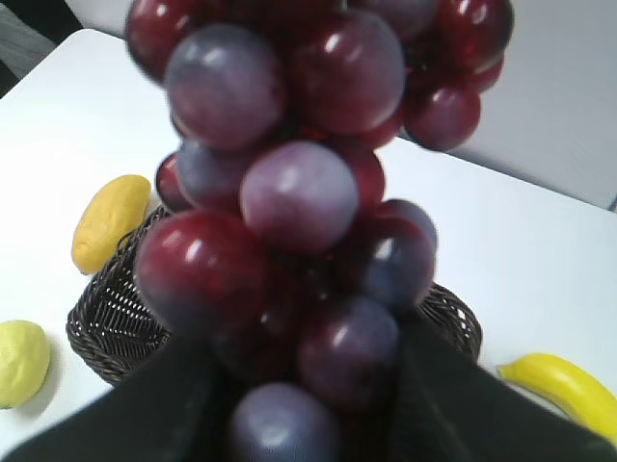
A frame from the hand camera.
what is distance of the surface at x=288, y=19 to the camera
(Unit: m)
0.076
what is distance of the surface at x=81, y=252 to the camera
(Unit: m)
0.502
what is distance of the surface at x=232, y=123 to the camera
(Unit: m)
0.071
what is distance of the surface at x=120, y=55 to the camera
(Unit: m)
0.705
